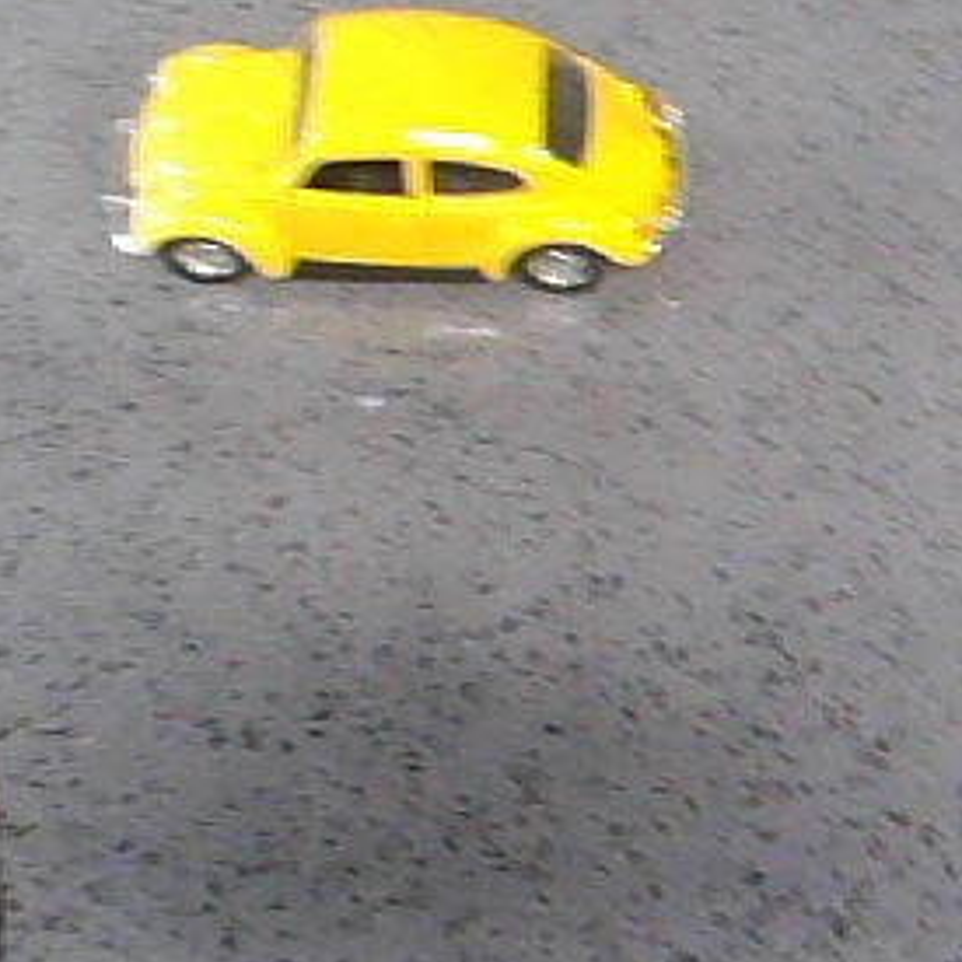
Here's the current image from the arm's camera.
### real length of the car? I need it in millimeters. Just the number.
106

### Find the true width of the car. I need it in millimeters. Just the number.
48

